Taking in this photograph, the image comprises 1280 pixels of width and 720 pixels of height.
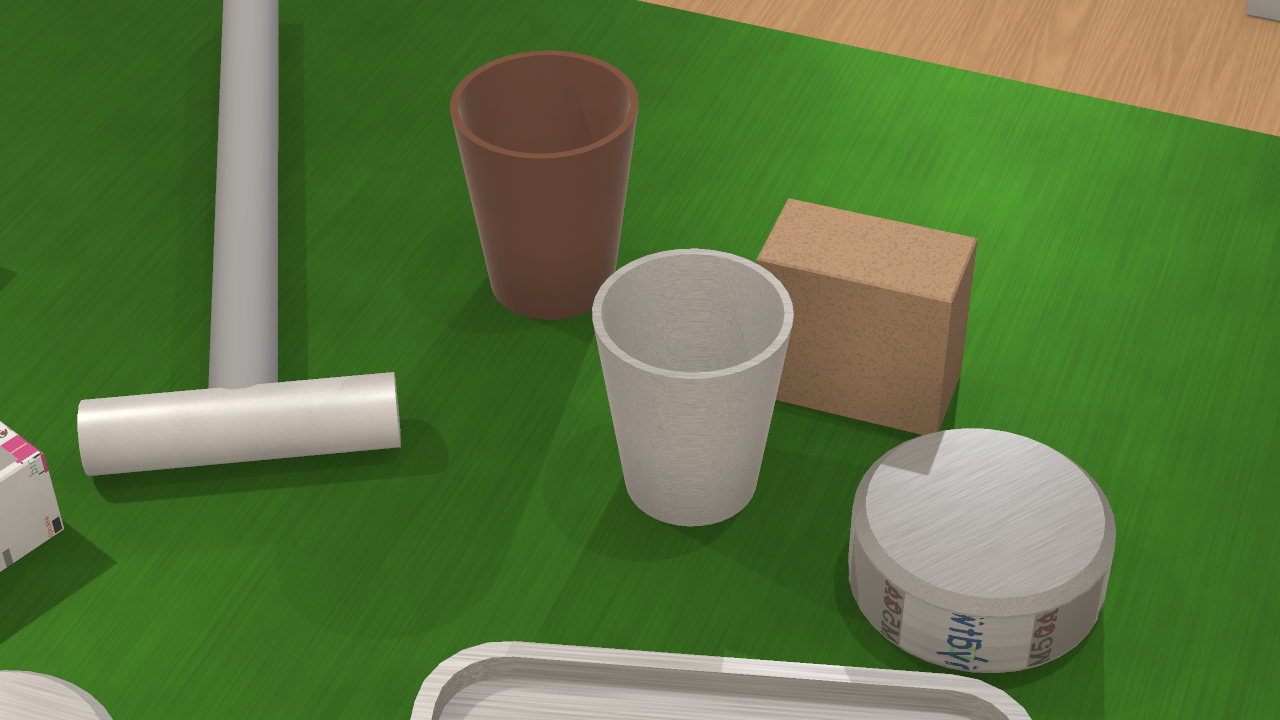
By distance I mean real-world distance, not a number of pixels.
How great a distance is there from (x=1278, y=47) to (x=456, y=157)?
1546 mm

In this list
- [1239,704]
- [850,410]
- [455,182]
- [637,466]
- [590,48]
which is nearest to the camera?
[1239,704]

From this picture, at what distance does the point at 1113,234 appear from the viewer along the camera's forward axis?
0.853 m

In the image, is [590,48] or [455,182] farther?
[590,48]

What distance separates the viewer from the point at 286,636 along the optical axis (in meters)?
0.698

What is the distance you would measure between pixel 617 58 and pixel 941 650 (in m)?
0.372

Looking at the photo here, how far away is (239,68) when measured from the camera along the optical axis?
2.961 ft

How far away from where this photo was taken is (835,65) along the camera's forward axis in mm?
946

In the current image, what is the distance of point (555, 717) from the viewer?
668 mm

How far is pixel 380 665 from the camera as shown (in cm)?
68.8

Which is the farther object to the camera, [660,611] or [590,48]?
[590,48]

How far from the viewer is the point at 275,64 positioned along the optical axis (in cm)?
92.0

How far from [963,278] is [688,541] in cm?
13.2

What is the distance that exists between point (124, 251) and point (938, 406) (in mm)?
332

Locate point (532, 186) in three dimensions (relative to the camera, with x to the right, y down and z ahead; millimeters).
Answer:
(-39, -62, 764)

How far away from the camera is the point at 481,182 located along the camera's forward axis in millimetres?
776

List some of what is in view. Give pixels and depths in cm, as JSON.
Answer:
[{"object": "cup", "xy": [692, 417], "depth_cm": 69.0}, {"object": "box", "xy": [871, 314], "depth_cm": 73.8}]

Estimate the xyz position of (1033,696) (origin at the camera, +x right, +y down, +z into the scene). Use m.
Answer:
(0.125, 0.107, 0.676)
